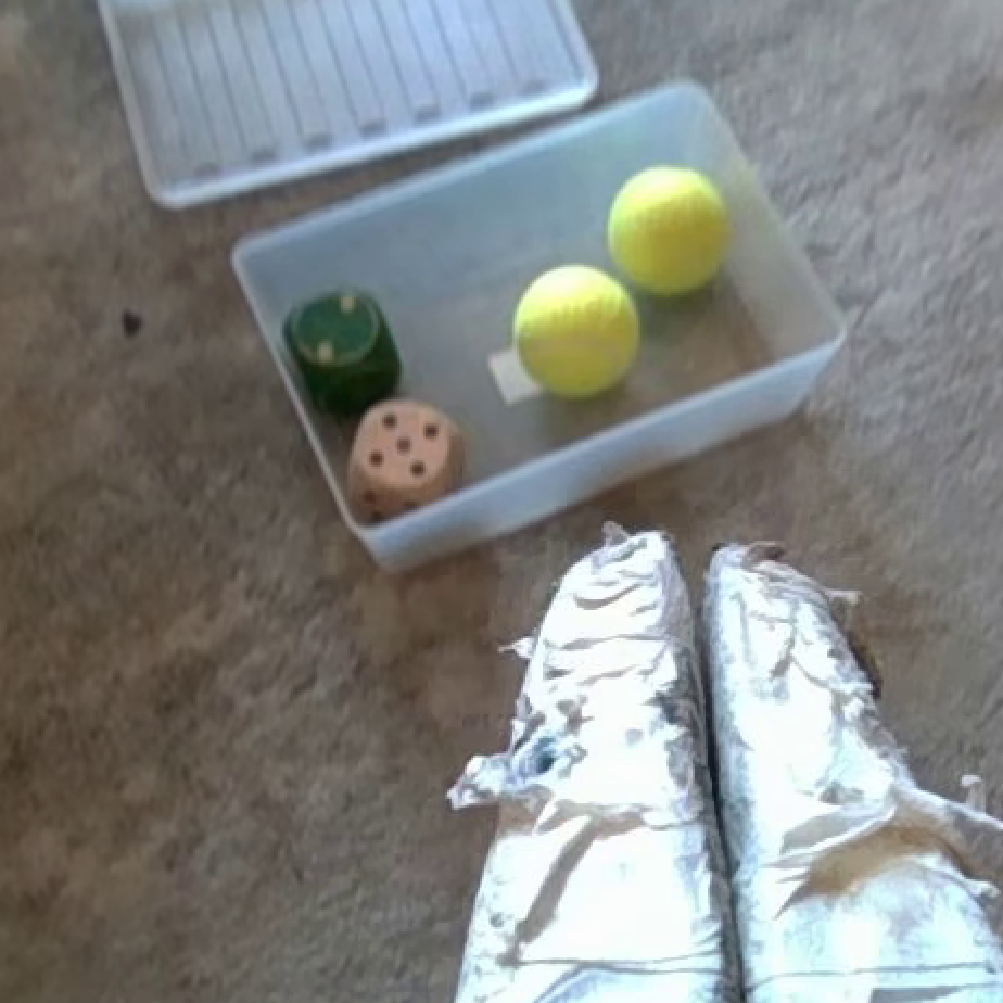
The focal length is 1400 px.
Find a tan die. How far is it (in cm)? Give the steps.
Pixel: (402, 456)
Edge pixels: (348, 461), (465, 461)
Span in pixels = 465 - 348 = 117 px
True span ≈ 5.8 cm
Distance = focal length * true span / span in pixels = 1400 * 5.8 / 117 = 69.4 cm
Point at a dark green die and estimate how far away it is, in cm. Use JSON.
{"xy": [344, 350], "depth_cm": 71.0}
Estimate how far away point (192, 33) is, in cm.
84.0
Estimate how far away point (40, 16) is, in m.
0.848
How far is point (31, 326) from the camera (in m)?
0.777
